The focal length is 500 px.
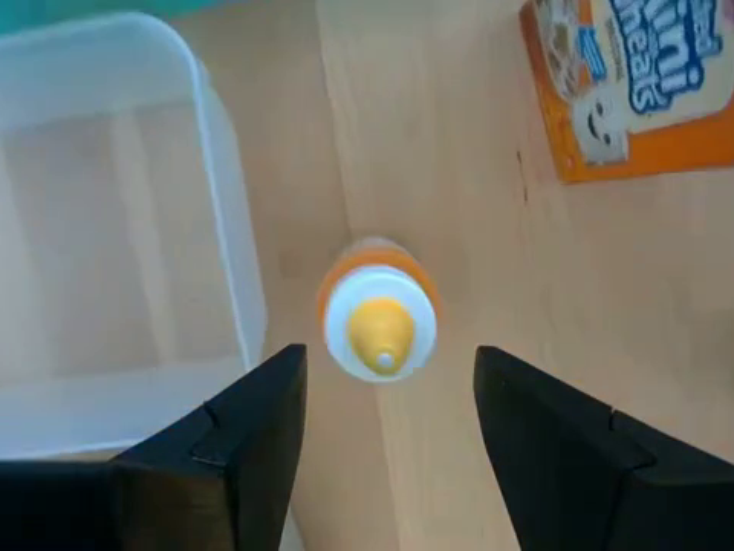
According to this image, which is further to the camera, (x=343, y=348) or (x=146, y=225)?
(x=146, y=225)

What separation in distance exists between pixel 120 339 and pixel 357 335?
0.148m

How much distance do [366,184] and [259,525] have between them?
15.7 cm

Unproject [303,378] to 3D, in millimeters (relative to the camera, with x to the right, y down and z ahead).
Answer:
(-12, 20, 96)

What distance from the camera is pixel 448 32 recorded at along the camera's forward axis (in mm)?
200

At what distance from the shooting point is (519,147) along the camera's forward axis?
20.7 centimetres

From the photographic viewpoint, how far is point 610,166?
0.165 m

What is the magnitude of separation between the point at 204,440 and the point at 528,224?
17.8 centimetres

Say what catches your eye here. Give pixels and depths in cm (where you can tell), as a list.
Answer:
- yellow-tipped white cap (378, 314): 11.3 cm
- bench (615, 337): 21.8 cm
- clear plastic bin (35, 230)

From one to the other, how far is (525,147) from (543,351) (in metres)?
0.087

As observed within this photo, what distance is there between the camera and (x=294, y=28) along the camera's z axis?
0.199 metres

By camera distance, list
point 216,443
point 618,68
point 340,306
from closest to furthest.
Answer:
1. point 216,443
2. point 340,306
3. point 618,68

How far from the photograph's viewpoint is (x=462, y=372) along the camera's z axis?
0.718 feet

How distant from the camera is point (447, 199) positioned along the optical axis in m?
0.209

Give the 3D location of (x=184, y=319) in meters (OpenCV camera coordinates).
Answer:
(-0.081, 0.019, 0.214)

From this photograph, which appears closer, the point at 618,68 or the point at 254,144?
the point at 618,68

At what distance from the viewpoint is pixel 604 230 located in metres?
0.211

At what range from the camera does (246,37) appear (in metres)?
0.199
